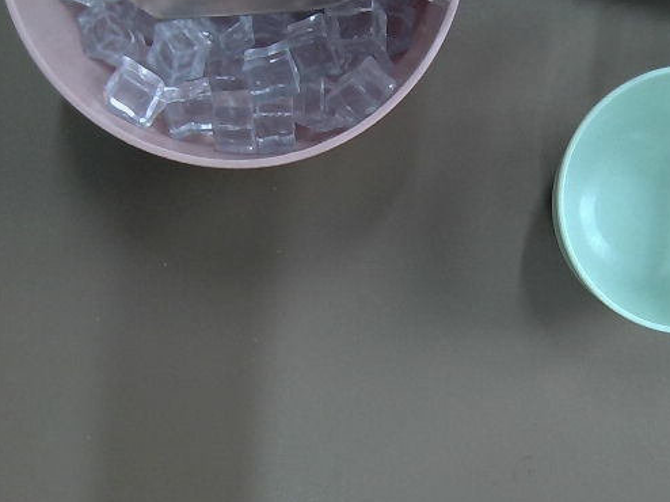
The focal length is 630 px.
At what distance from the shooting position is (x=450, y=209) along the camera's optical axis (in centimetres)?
36.6

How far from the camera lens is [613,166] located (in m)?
0.359

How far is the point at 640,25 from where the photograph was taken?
0.369 metres

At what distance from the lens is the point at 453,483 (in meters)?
0.360

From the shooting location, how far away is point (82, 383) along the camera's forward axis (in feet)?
1.189

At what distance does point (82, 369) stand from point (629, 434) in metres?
0.322

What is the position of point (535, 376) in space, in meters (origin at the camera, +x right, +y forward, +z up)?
(0.118, 0.362, -0.074)

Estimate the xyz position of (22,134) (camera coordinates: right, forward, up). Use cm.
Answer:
(-17.7, 36.7, 6.5)

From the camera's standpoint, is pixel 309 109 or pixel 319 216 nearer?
pixel 309 109

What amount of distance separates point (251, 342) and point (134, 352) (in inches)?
2.62

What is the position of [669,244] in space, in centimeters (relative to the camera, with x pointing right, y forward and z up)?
(19.4, 35.6, 0.4)

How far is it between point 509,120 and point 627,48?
0.083m

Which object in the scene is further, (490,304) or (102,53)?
(490,304)

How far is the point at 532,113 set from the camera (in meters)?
0.368

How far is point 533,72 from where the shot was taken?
0.368 metres

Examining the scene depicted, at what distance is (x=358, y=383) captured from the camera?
362mm

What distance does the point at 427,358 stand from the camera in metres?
0.363

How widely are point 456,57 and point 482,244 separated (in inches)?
4.35

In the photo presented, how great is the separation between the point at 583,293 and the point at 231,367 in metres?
0.211

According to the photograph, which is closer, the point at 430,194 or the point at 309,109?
the point at 309,109

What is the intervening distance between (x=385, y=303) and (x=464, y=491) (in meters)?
0.120
